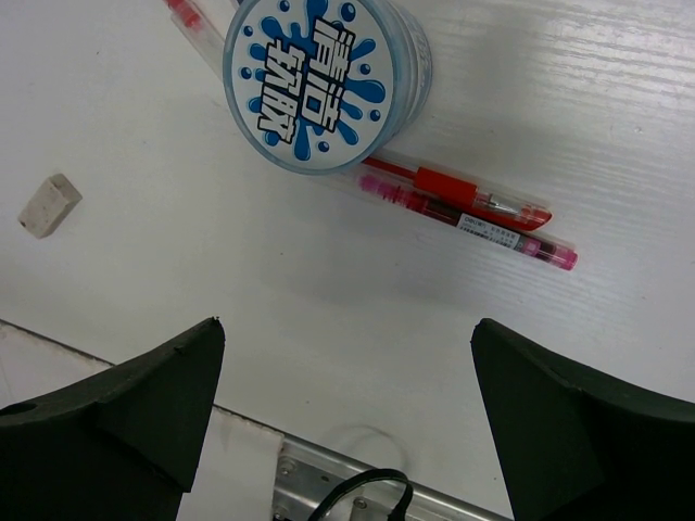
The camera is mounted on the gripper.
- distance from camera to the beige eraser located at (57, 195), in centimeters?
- 27.9 cm.
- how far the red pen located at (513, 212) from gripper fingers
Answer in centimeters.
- 10.3 cm.
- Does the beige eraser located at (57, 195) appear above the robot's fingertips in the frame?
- Yes.
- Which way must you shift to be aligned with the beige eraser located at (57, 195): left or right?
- Left.
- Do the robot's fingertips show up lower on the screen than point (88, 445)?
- No.
